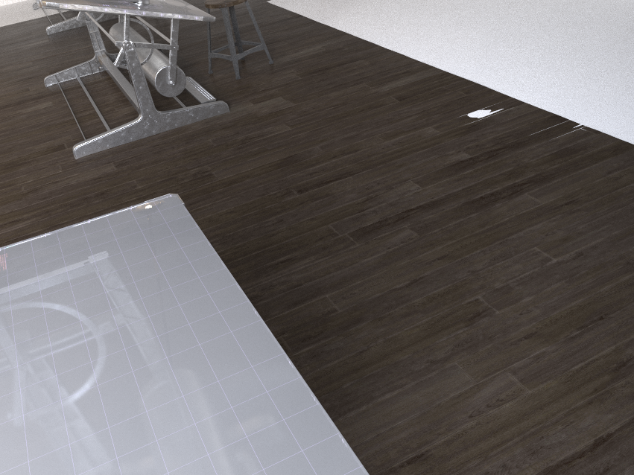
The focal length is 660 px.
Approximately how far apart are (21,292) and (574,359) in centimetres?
153

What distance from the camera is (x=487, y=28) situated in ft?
16.0

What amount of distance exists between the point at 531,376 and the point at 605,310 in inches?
15.6

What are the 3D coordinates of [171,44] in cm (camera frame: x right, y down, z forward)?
(-87, -115, 392)

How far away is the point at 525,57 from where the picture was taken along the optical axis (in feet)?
13.9

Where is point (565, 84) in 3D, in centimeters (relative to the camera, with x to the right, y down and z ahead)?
(143, -89, 377)

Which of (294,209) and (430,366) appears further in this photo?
(294,209)

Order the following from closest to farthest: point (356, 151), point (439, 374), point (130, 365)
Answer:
1. point (130, 365)
2. point (439, 374)
3. point (356, 151)

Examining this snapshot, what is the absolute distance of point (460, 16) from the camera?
5.26 meters

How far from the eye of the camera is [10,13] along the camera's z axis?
27.3 ft

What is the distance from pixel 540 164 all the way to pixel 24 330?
244 centimetres

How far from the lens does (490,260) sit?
247cm

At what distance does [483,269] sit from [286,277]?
29.5 inches

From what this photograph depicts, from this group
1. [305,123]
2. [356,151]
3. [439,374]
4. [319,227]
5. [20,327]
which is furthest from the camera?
[305,123]

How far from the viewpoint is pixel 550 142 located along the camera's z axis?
3190 millimetres

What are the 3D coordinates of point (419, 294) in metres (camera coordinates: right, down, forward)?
(0.37, 0.20, 2.36)

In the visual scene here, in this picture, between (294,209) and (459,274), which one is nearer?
(459,274)

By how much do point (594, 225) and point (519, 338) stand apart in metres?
0.73

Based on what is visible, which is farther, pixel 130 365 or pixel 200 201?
pixel 200 201

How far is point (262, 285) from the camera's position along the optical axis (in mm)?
2549

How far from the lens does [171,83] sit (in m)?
4.00

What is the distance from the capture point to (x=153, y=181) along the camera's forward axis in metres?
3.49

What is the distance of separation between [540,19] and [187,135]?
110 inches
